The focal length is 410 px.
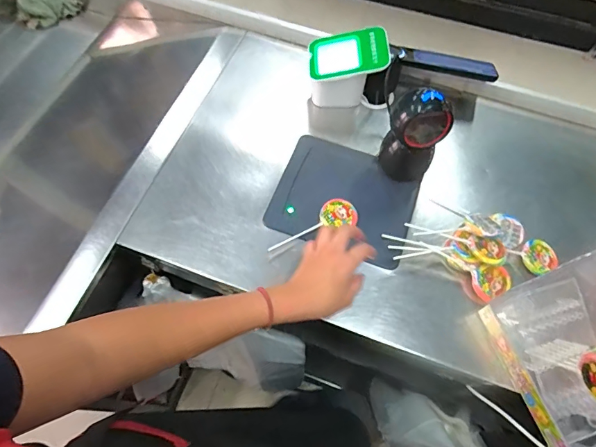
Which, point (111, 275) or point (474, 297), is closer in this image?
point (474, 297)

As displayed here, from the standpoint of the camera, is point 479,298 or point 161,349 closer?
point 161,349

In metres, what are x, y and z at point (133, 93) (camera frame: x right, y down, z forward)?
(-0.457, -0.362, 1.137)

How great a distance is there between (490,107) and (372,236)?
1.267 ft

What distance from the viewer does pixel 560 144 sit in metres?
0.759

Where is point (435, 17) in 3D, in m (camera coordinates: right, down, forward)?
(0.755, -1.136, 2.248)

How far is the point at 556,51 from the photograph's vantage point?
2.129 meters

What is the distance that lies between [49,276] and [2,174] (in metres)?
0.648

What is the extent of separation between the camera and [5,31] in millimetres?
959

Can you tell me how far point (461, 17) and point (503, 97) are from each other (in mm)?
1665

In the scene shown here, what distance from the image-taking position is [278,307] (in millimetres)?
457

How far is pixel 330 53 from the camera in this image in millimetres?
754

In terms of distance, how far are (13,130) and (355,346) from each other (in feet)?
3.344

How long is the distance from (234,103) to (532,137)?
57.1 cm

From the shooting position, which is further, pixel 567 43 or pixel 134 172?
pixel 567 43

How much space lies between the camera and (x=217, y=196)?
69.9cm

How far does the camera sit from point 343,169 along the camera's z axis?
71.7 cm

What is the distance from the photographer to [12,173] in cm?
108.8

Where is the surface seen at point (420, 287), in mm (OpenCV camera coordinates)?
(192, 101, 642)

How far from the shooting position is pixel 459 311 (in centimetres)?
64.1

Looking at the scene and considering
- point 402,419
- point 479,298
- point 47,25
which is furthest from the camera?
point 47,25

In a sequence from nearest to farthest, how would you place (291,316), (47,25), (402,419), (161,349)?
(161,349)
(291,316)
(402,419)
(47,25)

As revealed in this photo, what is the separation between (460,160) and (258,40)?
0.486m
